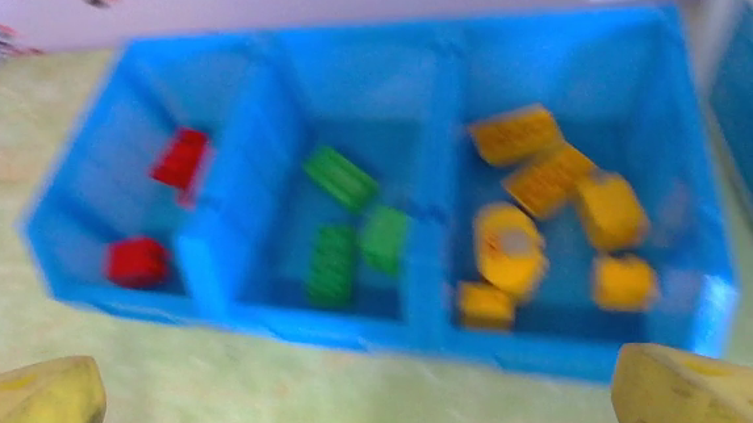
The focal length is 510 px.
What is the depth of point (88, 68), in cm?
67.1
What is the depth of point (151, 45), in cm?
46.8
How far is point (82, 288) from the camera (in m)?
0.408
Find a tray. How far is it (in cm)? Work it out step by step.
Pixel: (317, 319)
Endpoints: (26, 226), (717, 190)
Apparent size = sqrt((717 - 26)^2 + (226 - 190)^2) = 692 px
True size ≈ 45.1 cm
Depth = focal length * true size / apparent size = 510 * 45.1 / 692 = 33.2 cm
